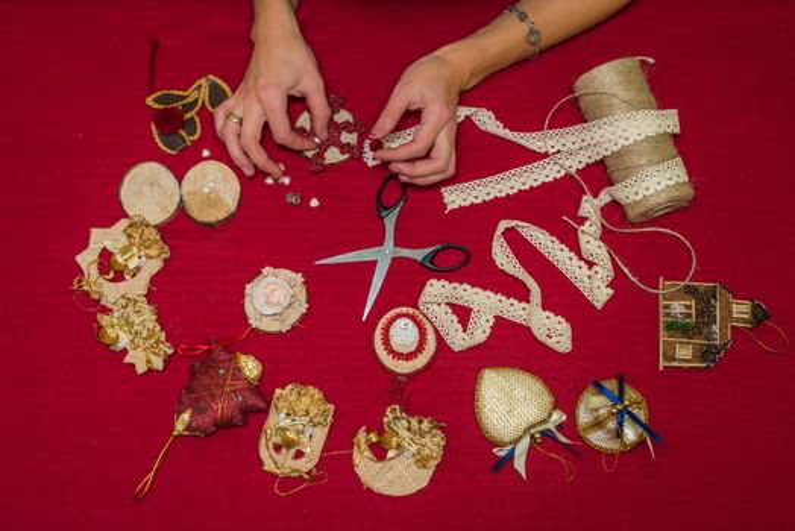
How wide is the miniature house ornament at (x=703, y=322) where the fingers would close on it? Reply in plain English.
About 9.1 cm.

What width must the gripper clear to close on the spool of twine? Reply in plain English.
Maybe 7.5 cm.

length the handmade burlap ornament at (x=213, y=399) please
Reply in plain English.
18.7 cm or so.

